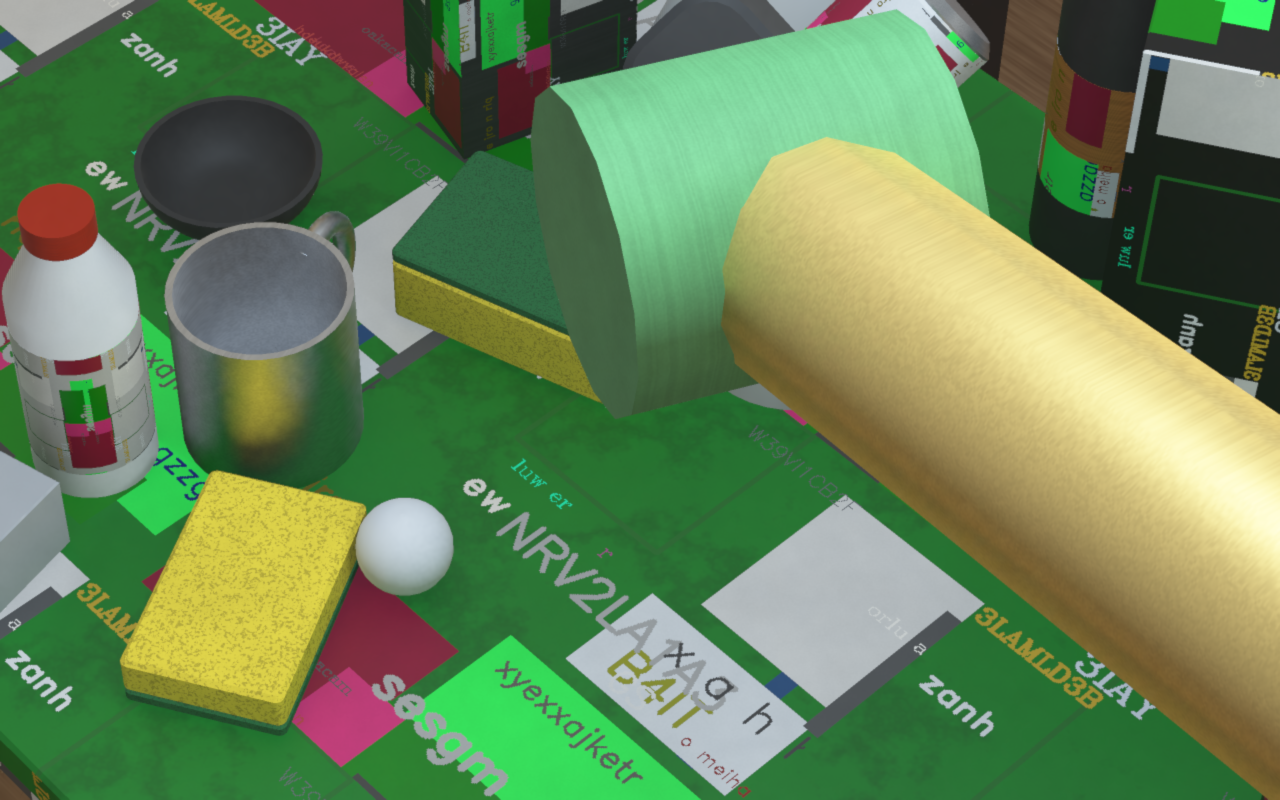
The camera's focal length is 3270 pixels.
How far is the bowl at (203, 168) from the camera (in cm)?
146.1
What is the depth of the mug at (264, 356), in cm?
135.8
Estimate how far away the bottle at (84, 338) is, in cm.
128.8
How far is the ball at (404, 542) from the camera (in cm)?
132.8
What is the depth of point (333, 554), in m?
1.322
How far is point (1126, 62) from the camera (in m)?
1.366
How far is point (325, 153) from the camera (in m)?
1.510
